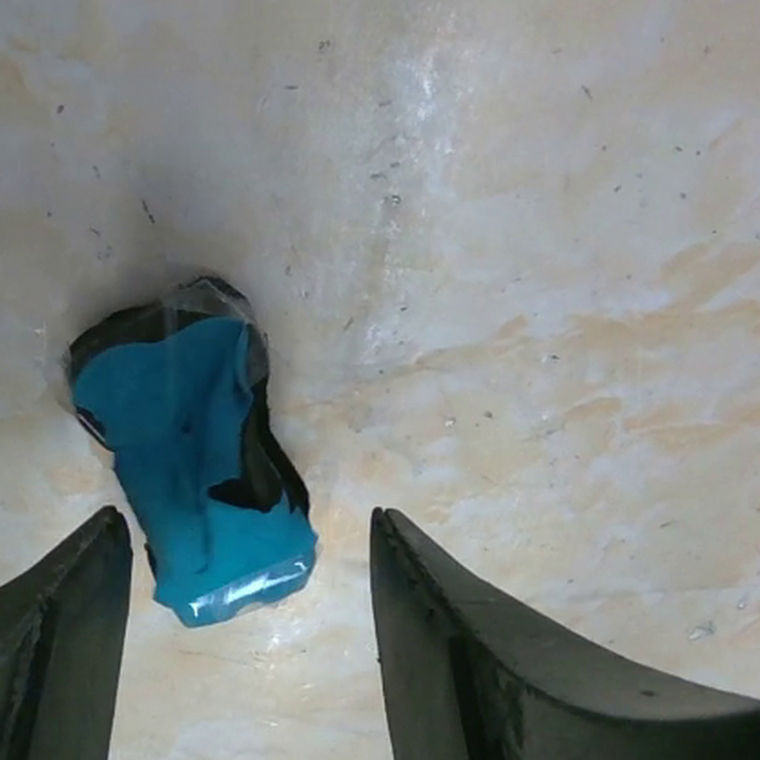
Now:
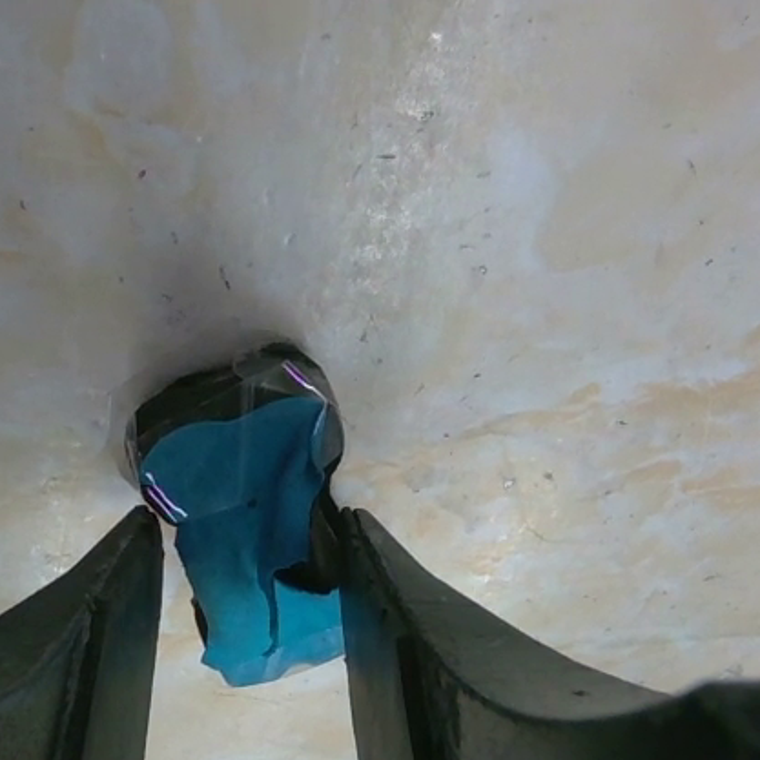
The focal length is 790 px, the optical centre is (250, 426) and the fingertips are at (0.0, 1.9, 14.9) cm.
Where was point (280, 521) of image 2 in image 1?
[210, 439]
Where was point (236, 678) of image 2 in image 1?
[190, 619]
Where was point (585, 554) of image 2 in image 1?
[537, 499]
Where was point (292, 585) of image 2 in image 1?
[226, 503]
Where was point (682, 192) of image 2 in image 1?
[581, 117]
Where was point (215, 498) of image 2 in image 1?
[148, 422]
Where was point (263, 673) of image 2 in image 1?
[216, 612]
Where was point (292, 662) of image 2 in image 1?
[244, 600]
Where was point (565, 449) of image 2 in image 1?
[502, 385]
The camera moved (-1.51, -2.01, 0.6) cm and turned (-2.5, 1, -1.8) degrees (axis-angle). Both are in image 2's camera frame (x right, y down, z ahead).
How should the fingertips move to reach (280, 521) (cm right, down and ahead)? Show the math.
In image 1: (210, 439)
Lens distortion: small
Corrected for the turn = (210, 439) rotated by (2.5, -1, 1.8) degrees = (196, 403)
Parallax in y = 403 - 521 = -118 px
Pixels from centre = 403 - 426 = -23 px
Depth = (focal length * move down - pixels from centre * move ahead) / parallax = (790 * (-2.01) - (-23) * 0.6) / (-118) = (-1587.9 - (-13.8)) / (-118) = -1574.1 / (-118) = 13.3 cm
Right of the camera = (x - centre x) * depth / focal length = (280 - 250) * 13.3 / 790 = 0.5 cm
Down from the camera = (y - centre y) * depth / focal length = (521 - 426) * 13.3 / 790 = 1.6 cm
Offset = (right, down, depth) - fingertips = (0.5, 1.6, 13.3) - (0.0, 1.9, 14.9) = (0.5, -0.3, -1.6) cm
If I closed now, would that point be between the fingertips? maybe
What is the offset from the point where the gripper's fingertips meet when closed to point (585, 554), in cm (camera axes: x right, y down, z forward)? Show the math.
In image 1: (537, 499)
Lens distortion: small
Corrected for the turn = (537, 499) rotated by (2.5, -1, 1.8) degrees = (519, 473)
Parallax in y = 473 - 554 = -81 px
Pixels from centre = 473 - 426 = 47 px
Depth = (focal length * move down - pixels from centre * move ahead) / parallax = (790 * (-2.01) - 47 * 0.6) / (-81) = (-1587.9 - 28.2) / (-81) = -1616.1 / (-81) = 20.0 cm
Right of the camera = (x - centre x) * depth / focal length = (585 - 250) * 20.0 / 790 = 8.5 cm
Down from the camera = (y - centre y) * depth / focal length = (554 - 426) * 20.0 / 790 = 3.2 cm
Offset = (right, down, depth) - fingertips = (8.5, 3.2, 20.0) - (0.0, 1.9, 14.9) = (8.5, 1.3, 5.1) cm
If I closed now, would that point be between the fingertips? no
